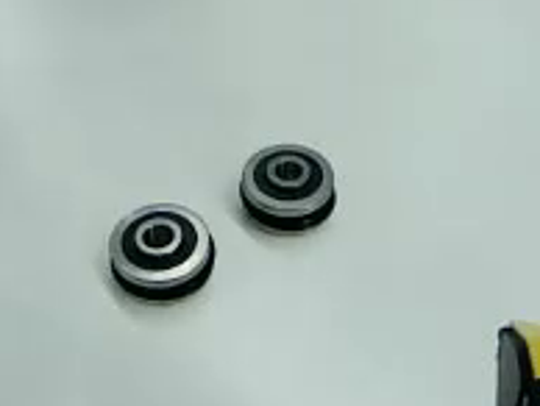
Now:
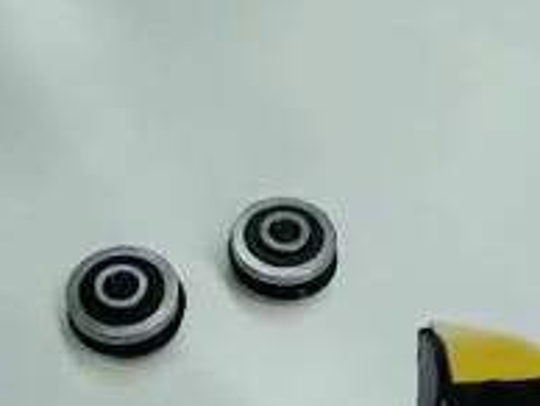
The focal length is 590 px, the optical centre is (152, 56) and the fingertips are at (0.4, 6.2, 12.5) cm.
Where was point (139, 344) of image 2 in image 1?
[179, 287]
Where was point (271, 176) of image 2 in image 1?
[263, 127]
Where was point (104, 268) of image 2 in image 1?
[141, 223]
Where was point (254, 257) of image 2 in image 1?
[265, 195]
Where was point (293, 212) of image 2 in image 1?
[294, 155]
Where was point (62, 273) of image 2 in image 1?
[94, 239]
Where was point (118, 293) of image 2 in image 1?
[156, 243]
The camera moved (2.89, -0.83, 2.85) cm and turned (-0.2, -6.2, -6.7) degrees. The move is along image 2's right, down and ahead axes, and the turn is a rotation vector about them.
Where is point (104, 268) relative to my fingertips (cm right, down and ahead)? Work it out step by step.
In image 1: (141, 223)
Lens distortion: small
Corrected for the turn = (141, 223) rotated by (0.2, 6.2, 6.7) degrees = (185, 222)
Shift in x = 185 - 104 = 81 px
Pixels from centre = 185 - 152 = 33 px
Depth = (focal length · move right - pixels from centre · move ahead) / shift = (590 · 2.89 - 33 · 2.85) / 81 = (1705.1 - 94.05) / 81 = 1611.05 / 81 = 19.9 cm
Right of the camera ≈ -1.7 cm
Down from the camera ≈ 7.5 cm
Offset = (right, down, depth) - fingertips = (-1.7, 7.5, 19.9) - (0.4, 6.2, 12.5) = (-2.1, 1.3, 7.4) cm
Would the fingertips close on that exact spot? no
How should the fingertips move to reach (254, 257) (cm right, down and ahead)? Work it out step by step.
In image 1: (265, 195)
Lens distortion: noticeable, but triangulation still works here
Corrected for the turn = (265, 195) rotated by (0.2, 6.2, 6.7) degrees = (315, 213)
Shift in x = 315 - 254 = 61 px
Pixels from centre = 315 - 152 = 163 px
Depth = (focal length · move right - pixels from centre · move ahead) / shift = (590 · 2.89 - 163 · 2.85) / 61 = (1705.1 - 464.55) / 61 = 1240.55 / 61 = 20.3 cm
Right of the camera ≈ 3.7 cm
Down from the camera ≈ 7.3 cm
Offset = (right, down, depth) - fingertips = (3.7, 7.3, 20.3) - (0.4, 6.2, 12.5) = (3.3, 1.1, 7.8) cm
Would the fingertips close on that exact spot? no
